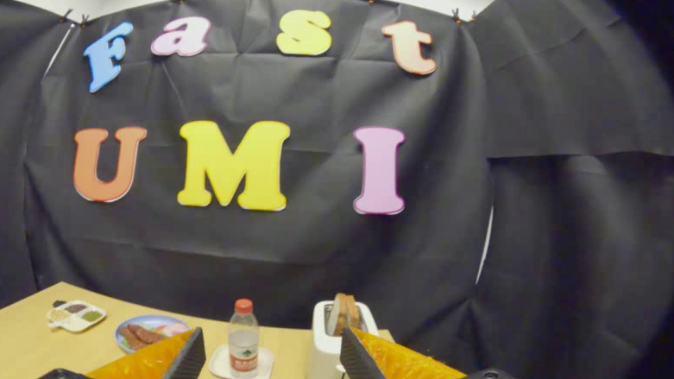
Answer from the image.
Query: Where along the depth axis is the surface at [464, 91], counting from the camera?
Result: 0.826m
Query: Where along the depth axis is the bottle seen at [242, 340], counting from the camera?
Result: 0.402m
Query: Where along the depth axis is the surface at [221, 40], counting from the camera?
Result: 0.778m
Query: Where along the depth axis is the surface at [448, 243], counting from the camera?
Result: 0.812m
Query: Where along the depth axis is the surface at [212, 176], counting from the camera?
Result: 0.773m
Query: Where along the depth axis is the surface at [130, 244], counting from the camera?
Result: 0.701m
